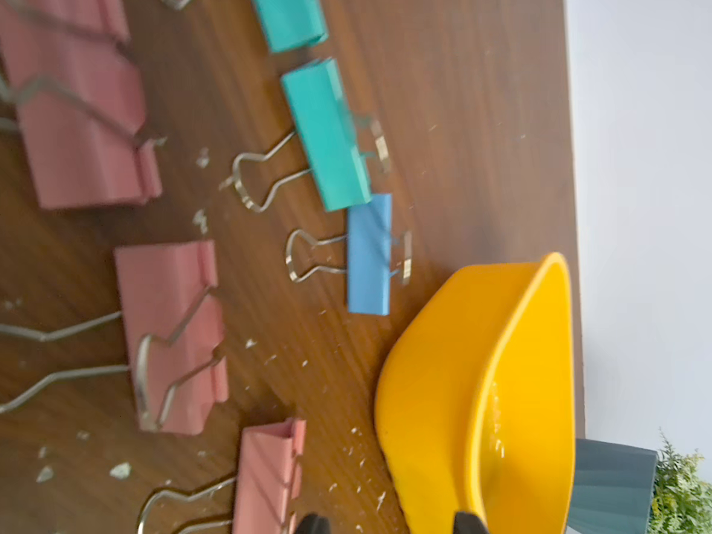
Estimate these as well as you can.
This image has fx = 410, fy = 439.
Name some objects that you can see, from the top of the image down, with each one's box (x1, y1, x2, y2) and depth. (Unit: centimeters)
teal binder clip: [224, 59, 390, 213]; 15.9 cm
blue binder clip: [285, 194, 412, 316]; 18.6 cm

